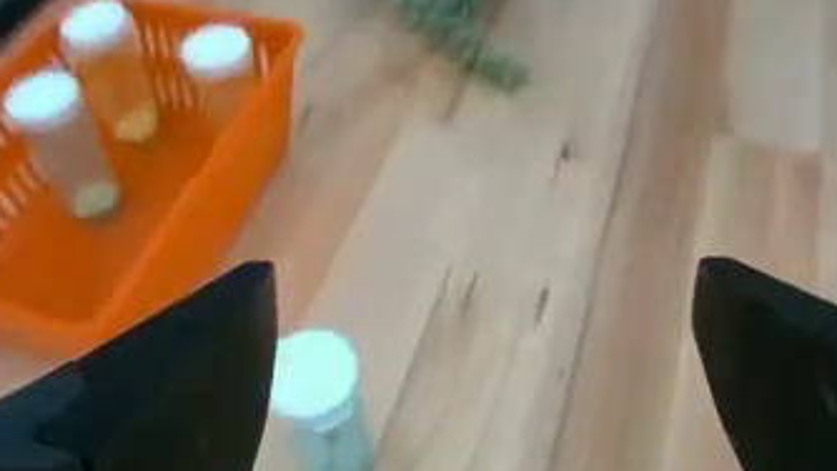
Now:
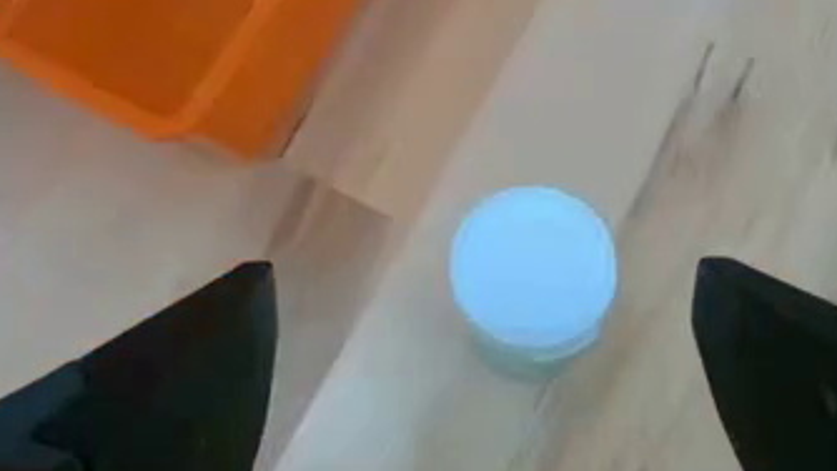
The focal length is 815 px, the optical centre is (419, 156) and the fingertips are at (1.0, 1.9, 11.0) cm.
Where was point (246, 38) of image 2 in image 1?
[142, 265]
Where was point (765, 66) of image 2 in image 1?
[486, 274]
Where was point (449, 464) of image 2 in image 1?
out of view
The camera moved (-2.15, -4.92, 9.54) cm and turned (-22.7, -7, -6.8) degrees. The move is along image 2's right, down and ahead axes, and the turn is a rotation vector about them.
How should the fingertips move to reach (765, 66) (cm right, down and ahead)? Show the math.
Match in image 1: (486, 274)
Lens distortion: small
With the camera's turn undone = (486, 274) rotated by (22.7, 7, 6.8) degrees = (596, -41)
Parallax in x = 596 - 765 = -169 px
Pixels from centre = 596 - 419 = 177 px
Depth = (focal length * move right - pixels from centre * move ahead) / parallax = (815 * (-2.15) - 177 * 9.54) / (-169) = (-1752.25 - 1688.58) / (-169) = -3440.83 / (-169) = 20.4 cm
Right of the camera = (x - centre x) * depth / focal length = (765 - 419) * 20.4 / 815 = 8.7 cm
Down from the camera = (y - centre y) * depth / focal length = (66 - 156) * 20.4 / 815 = -2.3 cm
From the fingertips = (right, down, depth) - fingertips = (8.7, -2.3, 20.4) - (1.0, 1.9, 11.0) = (7.7, -4.2, 9.4) cm
Between the fingers? no
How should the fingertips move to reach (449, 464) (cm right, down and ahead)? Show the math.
Match in image 1: out of view, so can't triangulate
Estimated depth ≈ 17.3 cm
Right of the camera = (x - centre x) * depth / focal length = (449 - 419) * 17.3 / 815 = 0.6 cm
Down from the camera = (y - centre y) * depth / focal length = (464 - 156) * 17.3 / 815 = 6.5 cm
From the fingertips = (right, down, depth) - fingertips = (0.6, 6.5, 17.3) - (1.0, 1.9, 11.0) = (-0.4, 4.6, 6.3) cm
Between the fingers? no
